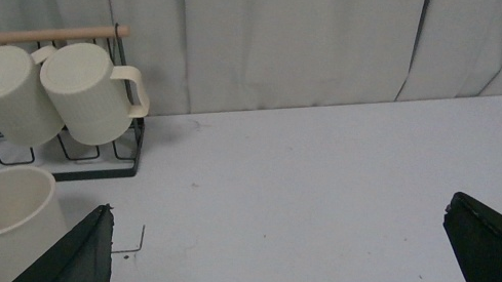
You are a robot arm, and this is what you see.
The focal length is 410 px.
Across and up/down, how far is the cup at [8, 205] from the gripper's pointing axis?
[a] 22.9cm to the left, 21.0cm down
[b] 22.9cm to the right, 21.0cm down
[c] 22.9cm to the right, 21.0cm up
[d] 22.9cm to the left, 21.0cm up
a
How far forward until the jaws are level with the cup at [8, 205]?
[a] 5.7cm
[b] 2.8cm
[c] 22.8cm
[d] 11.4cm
c
